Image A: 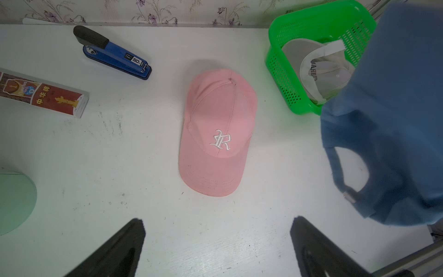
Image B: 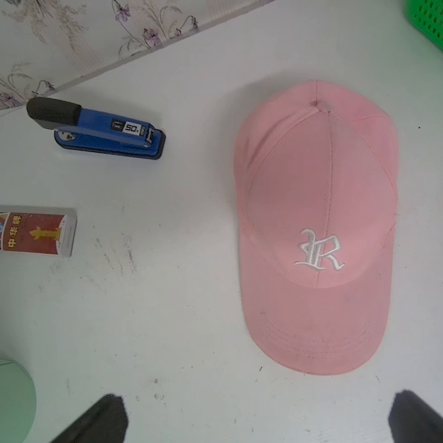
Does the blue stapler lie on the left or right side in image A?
Left.
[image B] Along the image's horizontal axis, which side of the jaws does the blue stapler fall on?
Left.
